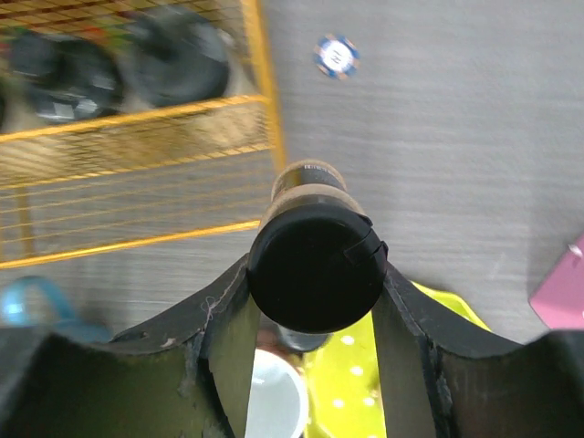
- range to the black-capped bottle near 317,268: 116 mm
- the bottle cap near 337,55 - width: 41 mm
- the bottle cap near 337,55 camera range: 387 mm
